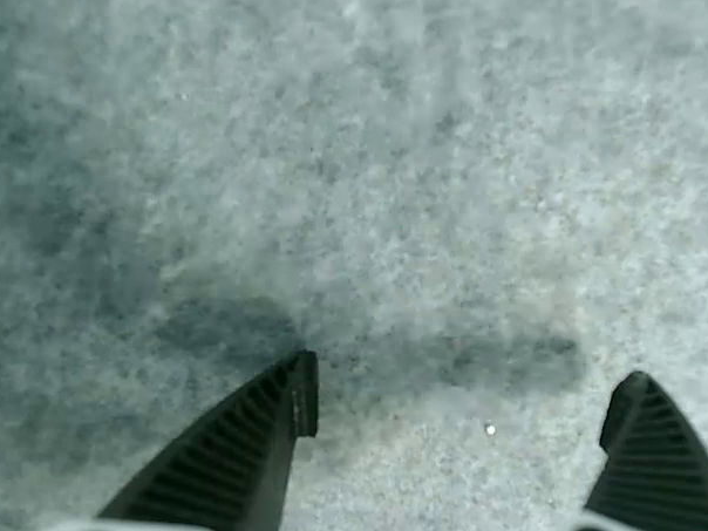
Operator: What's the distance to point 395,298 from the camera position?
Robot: 12.1 cm
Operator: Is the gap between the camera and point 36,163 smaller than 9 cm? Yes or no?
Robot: no
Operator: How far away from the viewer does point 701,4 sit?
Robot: 11.3 cm
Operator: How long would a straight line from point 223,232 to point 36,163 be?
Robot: 4.2 cm
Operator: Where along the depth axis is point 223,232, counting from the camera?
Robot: 11.9 cm
